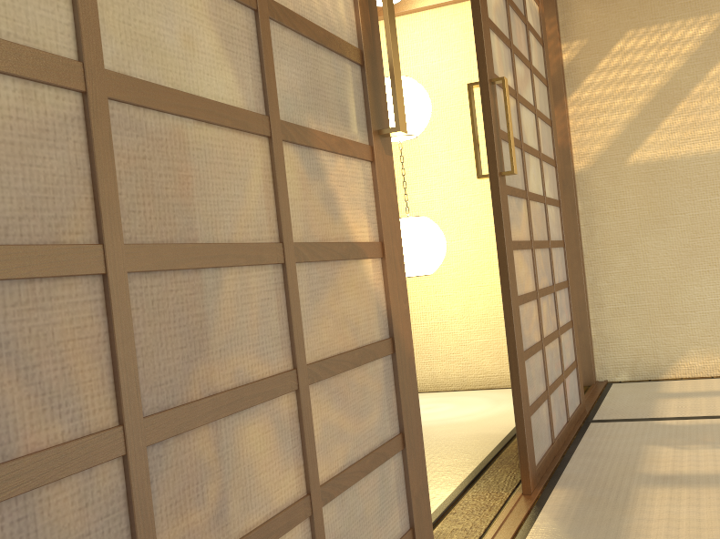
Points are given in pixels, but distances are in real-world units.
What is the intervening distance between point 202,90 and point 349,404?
0.57 metres

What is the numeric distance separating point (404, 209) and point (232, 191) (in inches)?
149

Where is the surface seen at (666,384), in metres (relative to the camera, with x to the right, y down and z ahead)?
(1.57, 0.59, 4.06)

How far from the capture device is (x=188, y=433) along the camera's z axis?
913 millimetres

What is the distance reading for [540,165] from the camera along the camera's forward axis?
324 cm

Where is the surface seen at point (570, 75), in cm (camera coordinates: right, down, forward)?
(116, -108, 444)

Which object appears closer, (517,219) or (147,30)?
(147,30)

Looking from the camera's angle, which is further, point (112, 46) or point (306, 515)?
point (306, 515)

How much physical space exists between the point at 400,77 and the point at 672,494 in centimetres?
149

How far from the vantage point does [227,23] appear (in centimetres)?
109

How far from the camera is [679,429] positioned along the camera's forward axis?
307 cm

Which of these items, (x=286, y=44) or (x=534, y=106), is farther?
(x=534, y=106)

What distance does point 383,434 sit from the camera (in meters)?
1.44

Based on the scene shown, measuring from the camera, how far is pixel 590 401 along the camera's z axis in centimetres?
386

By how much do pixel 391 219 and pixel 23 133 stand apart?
35.3 inches

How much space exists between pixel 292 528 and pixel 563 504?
143 cm

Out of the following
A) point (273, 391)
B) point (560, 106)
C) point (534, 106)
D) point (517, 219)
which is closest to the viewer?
point (273, 391)

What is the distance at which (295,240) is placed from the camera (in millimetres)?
1203

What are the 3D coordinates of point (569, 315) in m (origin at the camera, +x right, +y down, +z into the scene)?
(0.93, 0.20, 3.55)

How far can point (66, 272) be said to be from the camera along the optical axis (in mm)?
760

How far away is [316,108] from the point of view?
51.9 inches

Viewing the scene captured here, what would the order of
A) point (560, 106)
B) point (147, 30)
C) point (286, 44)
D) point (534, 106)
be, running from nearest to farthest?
1. point (147, 30)
2. point (286, 44)
3. point (534, 106)
4. point (560, 106)

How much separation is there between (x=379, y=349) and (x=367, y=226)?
224mm
